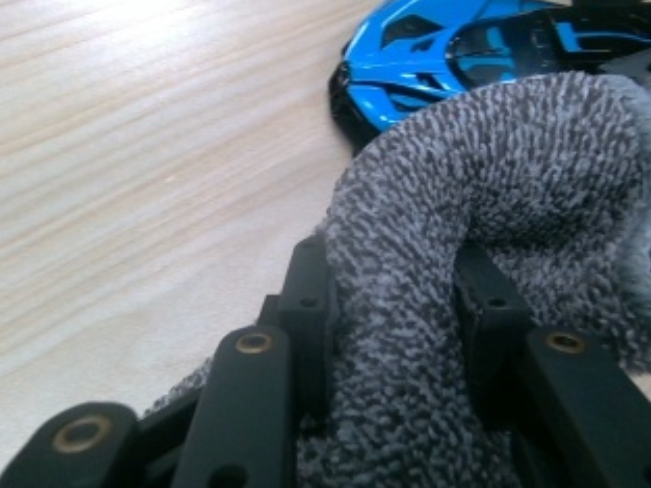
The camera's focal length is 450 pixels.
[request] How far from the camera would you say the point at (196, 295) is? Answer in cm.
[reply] The point at (196, 295) sits about 11.7cm away.
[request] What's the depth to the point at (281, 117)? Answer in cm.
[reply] 14.3cm, roughly.
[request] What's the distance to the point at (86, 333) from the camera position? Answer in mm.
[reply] I'd say 110mm.
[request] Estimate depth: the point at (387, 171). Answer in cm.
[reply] It's roughly 7.7cm from the lens.
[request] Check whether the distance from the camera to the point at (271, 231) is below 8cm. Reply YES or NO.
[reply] NO
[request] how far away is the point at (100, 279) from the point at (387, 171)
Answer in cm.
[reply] I get 8.0cm.
